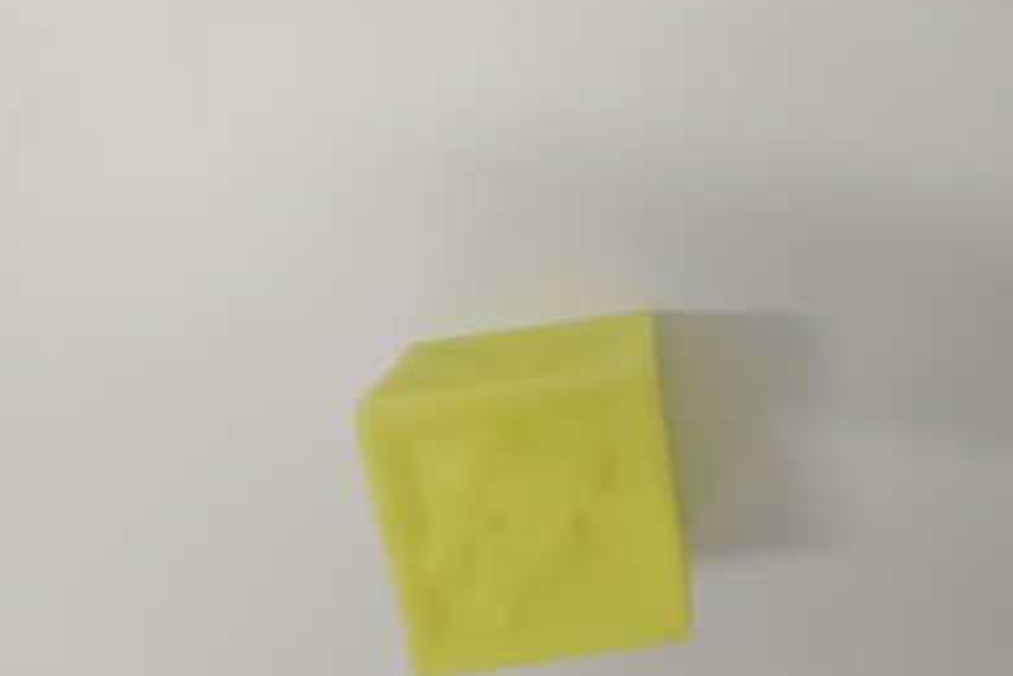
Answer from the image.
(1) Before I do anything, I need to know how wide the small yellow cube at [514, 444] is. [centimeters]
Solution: About 5 centimeters
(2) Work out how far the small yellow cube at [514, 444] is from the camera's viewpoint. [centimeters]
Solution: About 23 centimeters
